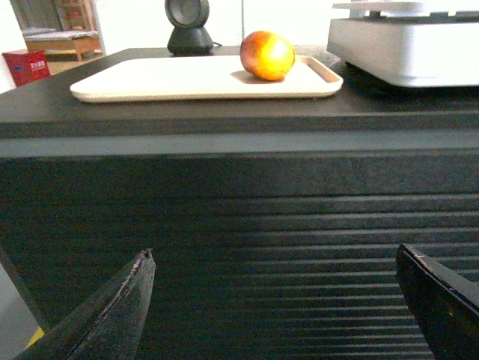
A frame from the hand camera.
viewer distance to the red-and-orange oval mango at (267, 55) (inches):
14
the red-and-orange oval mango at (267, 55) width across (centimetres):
7
